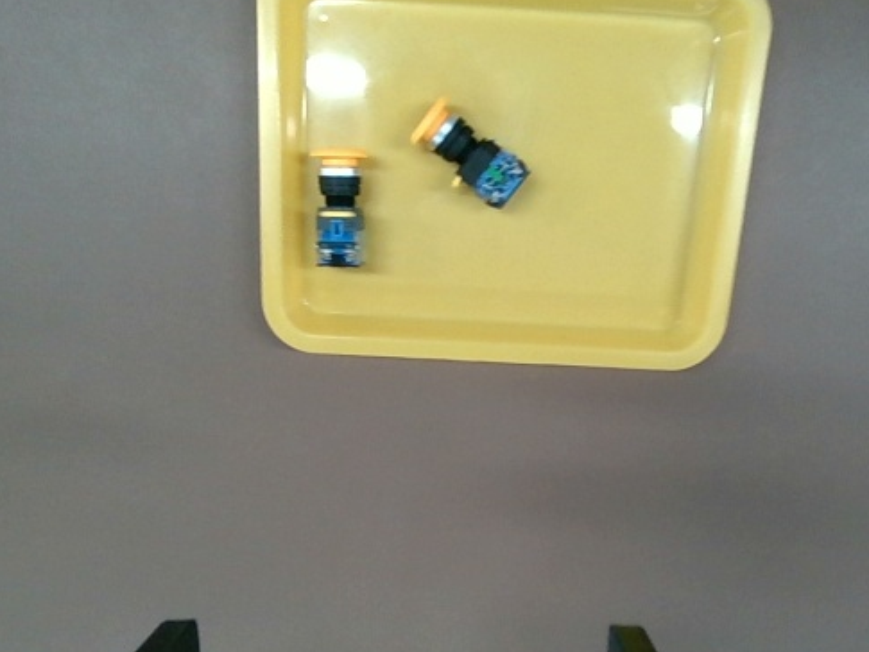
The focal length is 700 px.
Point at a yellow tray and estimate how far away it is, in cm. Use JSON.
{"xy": [613, 72], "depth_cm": 47.9}
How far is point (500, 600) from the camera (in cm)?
58.2
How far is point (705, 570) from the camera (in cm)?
57.7
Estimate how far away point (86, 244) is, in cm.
50.6
